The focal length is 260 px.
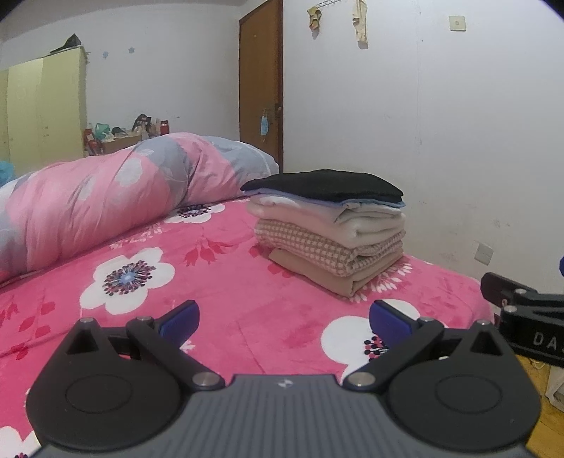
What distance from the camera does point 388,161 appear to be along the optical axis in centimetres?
131.2

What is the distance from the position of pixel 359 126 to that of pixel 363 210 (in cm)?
119.6

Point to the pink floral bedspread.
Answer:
(219, 282)

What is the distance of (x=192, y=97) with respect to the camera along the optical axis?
2186 mm

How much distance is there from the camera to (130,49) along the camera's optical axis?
1.64m

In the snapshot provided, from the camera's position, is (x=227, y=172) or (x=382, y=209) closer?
(x=382, y=209)

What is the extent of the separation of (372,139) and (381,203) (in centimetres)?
107.7

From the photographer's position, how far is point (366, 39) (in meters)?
1.11

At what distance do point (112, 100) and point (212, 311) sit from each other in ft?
7.92

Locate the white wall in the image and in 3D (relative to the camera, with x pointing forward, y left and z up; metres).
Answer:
[441,141], at (1.018, -0.729, 0.474)

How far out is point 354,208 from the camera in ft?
1.35

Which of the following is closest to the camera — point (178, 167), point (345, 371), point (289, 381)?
point (289, 381)

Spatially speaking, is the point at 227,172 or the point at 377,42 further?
the point at 377,42

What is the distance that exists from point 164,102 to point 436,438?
270.4cm

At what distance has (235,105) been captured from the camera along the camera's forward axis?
245.0 centimetres

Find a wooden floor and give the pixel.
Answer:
(539, 381)

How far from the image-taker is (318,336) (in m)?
0.39

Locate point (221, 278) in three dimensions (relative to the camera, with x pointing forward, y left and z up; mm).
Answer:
(549, 135, -75)

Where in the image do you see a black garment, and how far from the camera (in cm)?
(324, 183), 42.6 cm

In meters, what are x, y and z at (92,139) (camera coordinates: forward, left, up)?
(1.604, 1.568, 0.837)

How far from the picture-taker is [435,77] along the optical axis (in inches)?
35.77

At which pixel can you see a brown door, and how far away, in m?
[261, 81], 1.987 m
